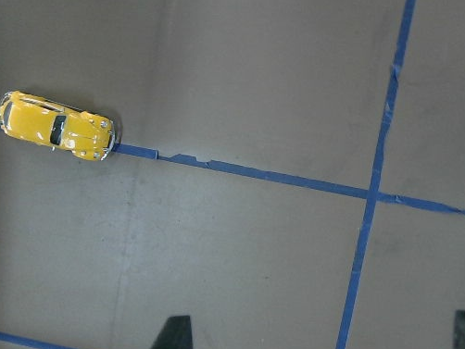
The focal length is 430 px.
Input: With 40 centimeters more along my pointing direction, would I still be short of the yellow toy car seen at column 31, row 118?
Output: No
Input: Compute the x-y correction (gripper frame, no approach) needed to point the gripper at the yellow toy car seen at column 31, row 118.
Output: Move the gripper 26.4 centimeters to the left and 7.8 centimeters up.
